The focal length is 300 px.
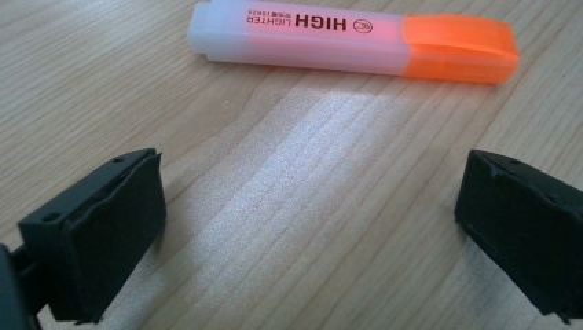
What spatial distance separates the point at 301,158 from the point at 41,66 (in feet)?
0.35

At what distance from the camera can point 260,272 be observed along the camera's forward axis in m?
0.09

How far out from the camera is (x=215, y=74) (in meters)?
0.12

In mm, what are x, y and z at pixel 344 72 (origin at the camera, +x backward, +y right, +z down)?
(-116, 21, -36)

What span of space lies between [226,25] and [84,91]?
0.194 feet

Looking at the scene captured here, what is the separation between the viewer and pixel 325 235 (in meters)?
0.09

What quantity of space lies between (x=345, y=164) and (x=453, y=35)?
0.06 meters

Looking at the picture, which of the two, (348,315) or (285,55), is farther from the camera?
(285,55)

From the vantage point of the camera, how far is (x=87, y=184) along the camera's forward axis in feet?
0.20

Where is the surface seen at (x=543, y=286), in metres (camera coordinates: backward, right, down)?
(-0.061, 0.053, 0.025)

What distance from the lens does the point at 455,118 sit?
0.11 meters

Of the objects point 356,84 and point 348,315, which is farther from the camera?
point 356,84

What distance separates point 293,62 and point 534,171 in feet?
0.26

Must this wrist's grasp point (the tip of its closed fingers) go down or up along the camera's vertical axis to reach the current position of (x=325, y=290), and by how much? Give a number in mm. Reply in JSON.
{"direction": "down", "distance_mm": 30}

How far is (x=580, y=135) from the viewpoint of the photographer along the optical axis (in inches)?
4.22

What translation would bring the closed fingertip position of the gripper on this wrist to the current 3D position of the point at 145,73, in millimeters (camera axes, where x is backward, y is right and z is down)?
(-2, -67, -42)

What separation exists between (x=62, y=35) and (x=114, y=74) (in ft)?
0.11

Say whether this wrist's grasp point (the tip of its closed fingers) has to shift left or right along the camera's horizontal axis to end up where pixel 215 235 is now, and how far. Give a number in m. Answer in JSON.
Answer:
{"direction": "left", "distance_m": 0.034}

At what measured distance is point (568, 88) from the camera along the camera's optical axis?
0.12 metres

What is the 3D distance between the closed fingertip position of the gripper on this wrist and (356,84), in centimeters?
4.0

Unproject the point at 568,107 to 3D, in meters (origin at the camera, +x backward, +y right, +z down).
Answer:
(-0.112, 0.105, -0.021)

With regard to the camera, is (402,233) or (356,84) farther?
(356,84)

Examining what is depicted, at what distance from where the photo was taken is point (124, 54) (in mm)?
118

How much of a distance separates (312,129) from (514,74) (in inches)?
3.38

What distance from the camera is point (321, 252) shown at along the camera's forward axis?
0.295ft
